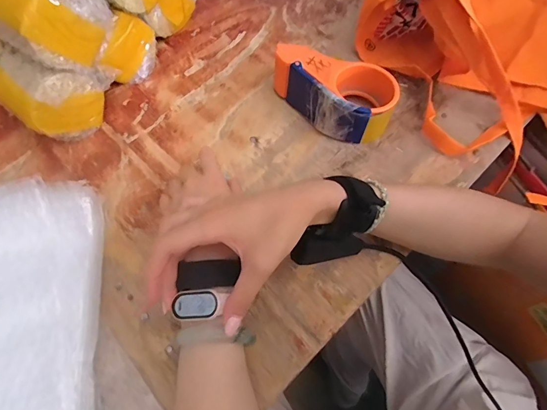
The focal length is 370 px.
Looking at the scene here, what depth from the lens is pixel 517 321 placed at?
0.616m

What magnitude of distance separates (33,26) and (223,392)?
15.28 inches

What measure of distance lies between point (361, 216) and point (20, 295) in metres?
0.307

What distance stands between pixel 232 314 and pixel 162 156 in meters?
0.249

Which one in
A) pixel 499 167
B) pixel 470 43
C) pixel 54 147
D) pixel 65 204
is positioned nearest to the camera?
pixel 65 204

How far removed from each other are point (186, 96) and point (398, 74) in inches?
11.41

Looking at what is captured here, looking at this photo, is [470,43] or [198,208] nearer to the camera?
[198,208]

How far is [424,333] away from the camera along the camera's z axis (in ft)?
1.874

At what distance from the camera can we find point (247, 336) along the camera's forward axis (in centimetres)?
31.1

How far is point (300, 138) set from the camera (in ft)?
1.518

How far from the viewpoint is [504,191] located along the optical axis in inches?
20.10

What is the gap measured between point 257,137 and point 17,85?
0.900 feet

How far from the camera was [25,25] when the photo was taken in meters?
0.364

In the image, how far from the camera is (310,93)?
0.436 meters

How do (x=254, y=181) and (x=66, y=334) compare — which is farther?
(x=254, y=181)

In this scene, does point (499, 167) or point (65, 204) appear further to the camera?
point (499, 167)

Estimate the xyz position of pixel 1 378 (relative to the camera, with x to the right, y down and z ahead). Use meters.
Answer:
(-0.216, 0.138, 0.292)

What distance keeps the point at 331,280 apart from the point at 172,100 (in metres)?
0.318

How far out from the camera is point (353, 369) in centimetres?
77.4

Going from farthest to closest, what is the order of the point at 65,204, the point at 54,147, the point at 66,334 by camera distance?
the point at 54,147 → the point at 65,204 → the point at 66,334

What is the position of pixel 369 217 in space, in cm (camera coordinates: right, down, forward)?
(8.4, 1.1, 32.3)

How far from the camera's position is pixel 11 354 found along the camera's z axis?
300 mm

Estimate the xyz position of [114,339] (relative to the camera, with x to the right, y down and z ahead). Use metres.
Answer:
(-0.157, 0.133, 0.363)
